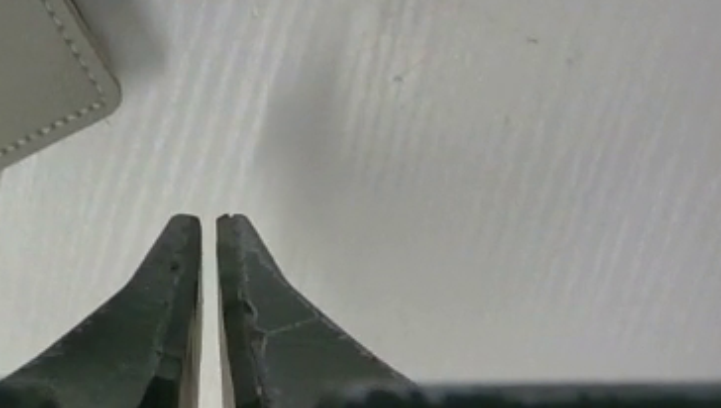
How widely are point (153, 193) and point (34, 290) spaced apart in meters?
0.038

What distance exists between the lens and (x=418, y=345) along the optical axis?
0.684 feet

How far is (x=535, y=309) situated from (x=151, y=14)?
11.0 cm

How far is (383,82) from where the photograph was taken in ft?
0.603

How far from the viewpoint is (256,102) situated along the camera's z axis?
0.182m

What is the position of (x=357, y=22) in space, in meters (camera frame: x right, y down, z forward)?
(-0.001, -0.038, 0.179)

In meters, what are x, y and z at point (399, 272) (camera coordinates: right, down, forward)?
(0.008, 0.015, 0.201)

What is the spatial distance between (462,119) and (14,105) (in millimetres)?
94

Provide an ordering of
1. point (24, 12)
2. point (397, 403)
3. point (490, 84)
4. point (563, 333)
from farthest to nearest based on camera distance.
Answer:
point (563, 333) > point (490, 84) > point (24, 12) > point (397, 403)

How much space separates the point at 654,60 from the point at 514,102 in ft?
0.098

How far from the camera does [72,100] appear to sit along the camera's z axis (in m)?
0.156

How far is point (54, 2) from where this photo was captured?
0.149 meters

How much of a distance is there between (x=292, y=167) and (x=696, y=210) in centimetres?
9.0

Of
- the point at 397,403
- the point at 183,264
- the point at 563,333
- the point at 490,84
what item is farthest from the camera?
the point at 563,333

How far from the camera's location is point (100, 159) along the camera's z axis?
0.182 meters

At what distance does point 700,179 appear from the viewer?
0.201m

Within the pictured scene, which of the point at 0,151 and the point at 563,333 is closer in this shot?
the point at 0,151

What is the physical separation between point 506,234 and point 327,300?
43 millimetres

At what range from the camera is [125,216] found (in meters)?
0.188

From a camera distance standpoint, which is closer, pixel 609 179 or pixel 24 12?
pixel 24 12

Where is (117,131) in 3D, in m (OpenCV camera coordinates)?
(-0.053, -0.016, 0.181)

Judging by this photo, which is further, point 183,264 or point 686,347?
point 686,347

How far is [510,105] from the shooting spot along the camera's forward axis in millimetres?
189
